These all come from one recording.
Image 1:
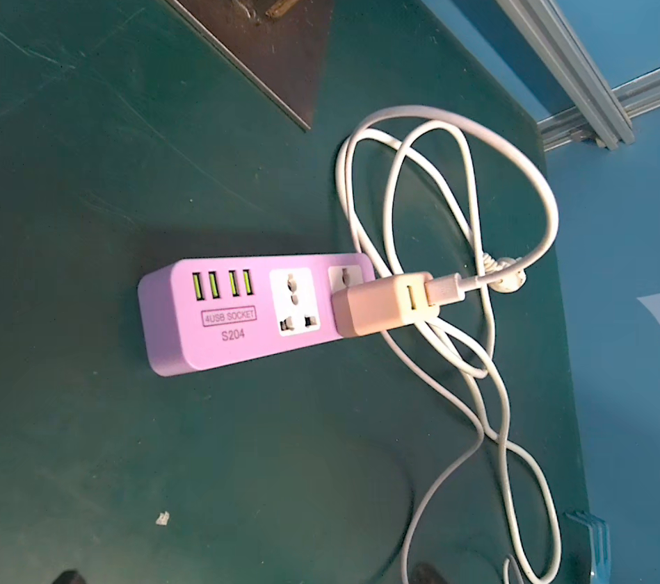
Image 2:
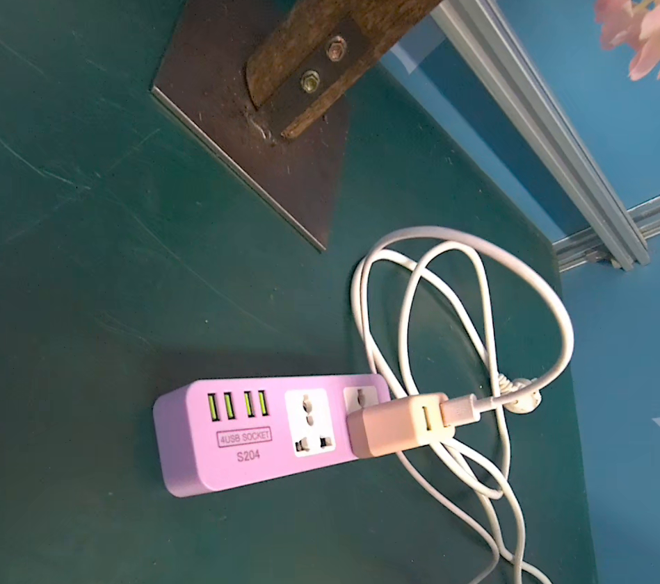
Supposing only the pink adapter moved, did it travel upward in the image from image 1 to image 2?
no
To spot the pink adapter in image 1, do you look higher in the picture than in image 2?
yes
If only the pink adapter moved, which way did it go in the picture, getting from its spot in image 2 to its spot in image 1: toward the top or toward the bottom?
toward the top
